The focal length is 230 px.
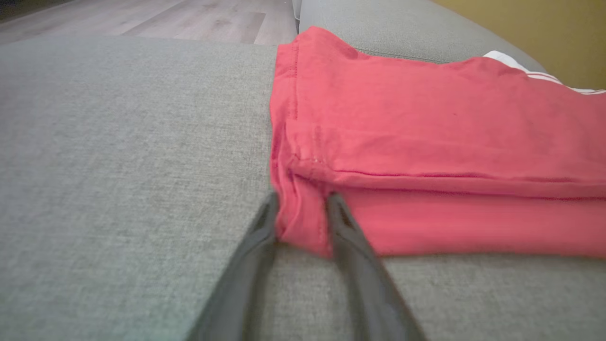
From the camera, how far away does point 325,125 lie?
4.95 inches

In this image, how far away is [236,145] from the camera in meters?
0.12

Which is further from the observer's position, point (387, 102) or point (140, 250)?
point (387, 102)

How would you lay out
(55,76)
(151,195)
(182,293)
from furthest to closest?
(55,76), (151,195), (182,293)

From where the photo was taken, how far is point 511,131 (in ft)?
0.50

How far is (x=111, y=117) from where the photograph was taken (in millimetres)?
125

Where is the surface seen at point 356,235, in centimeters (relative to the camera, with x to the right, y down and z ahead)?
(1.8, 1.8, 7.7)

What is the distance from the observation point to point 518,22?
650 millimetres

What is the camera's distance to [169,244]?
0.08 metres

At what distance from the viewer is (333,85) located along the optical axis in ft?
0.55

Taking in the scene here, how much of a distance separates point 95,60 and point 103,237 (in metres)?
0.18

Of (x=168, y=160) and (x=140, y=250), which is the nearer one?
(x=140, y=250)

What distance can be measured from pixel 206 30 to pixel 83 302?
1.76 m

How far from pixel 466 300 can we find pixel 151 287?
105 millimetres

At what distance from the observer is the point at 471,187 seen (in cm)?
10.7

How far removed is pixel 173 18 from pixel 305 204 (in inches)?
79.12

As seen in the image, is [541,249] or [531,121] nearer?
[541,249]

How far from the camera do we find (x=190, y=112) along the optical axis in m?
0.14

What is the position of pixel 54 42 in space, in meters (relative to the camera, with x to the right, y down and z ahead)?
(-0.233, -0.130, 0.201)

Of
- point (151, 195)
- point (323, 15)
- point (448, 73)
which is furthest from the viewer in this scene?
point (323, 15)

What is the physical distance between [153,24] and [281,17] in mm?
944

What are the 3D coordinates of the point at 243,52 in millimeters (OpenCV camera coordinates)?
(-58, -124, 221)
